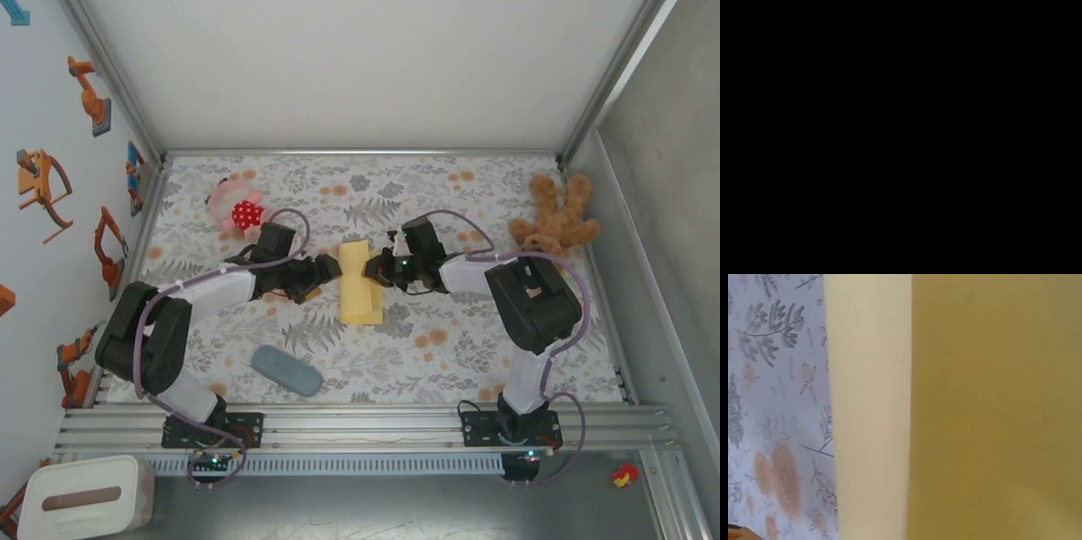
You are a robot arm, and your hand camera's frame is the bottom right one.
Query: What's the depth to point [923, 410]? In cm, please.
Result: About 14.9 centimetres from the camera.
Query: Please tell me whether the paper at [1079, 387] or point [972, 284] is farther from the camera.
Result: Looks like point [972, 284].
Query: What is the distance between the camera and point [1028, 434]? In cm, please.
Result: Estimated at 11.5 centimetres.
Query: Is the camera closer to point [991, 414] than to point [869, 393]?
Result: Yep.
